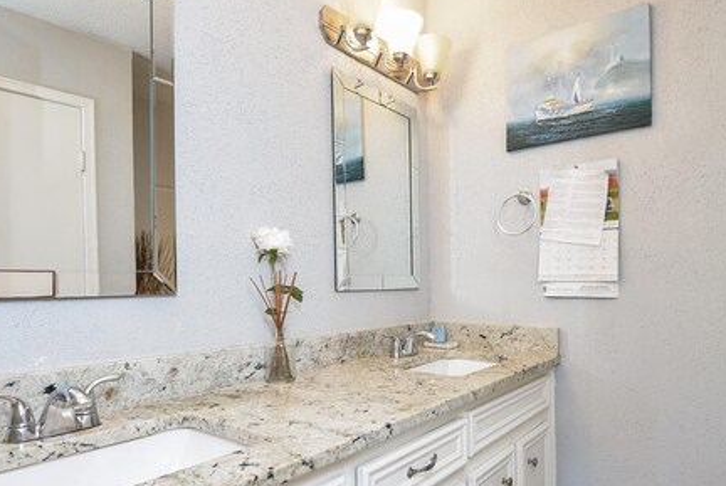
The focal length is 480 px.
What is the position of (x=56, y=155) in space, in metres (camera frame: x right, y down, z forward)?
(-0.64, -0.18, 1.11)

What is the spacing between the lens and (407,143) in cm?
212

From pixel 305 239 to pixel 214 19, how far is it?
0.66m

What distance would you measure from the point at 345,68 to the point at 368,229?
590 millimetres

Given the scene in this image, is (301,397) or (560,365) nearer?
(301,397)

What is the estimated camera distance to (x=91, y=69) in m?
1.19

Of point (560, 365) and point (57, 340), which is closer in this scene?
point (57, 340)

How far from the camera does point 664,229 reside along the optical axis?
5.16ft

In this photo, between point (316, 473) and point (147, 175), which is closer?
point (316, 473)

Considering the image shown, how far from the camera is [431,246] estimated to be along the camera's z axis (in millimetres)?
2185

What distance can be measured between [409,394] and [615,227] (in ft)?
3.38

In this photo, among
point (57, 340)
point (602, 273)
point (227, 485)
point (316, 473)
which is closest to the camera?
point (227, 485)

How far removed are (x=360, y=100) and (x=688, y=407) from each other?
1.60m

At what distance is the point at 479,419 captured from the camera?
4.14 feet

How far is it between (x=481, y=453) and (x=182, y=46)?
1.33 metres

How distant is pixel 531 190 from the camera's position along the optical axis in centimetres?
188

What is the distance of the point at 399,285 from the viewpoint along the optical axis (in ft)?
6.53

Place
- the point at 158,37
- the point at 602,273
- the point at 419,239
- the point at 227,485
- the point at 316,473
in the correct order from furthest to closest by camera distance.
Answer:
the point at 419,239 → the point at 602,273 → the point at 158,37 → the point at 316,473 → the point at 227,485

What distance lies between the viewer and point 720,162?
148 centimetres

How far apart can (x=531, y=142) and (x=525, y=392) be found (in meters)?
0.97

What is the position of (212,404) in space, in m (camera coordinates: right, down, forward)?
(-0.34, 0.38, 1.13)

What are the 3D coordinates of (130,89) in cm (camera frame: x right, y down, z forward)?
(-54, -35, 123)

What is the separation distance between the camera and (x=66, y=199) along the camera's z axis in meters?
1.11
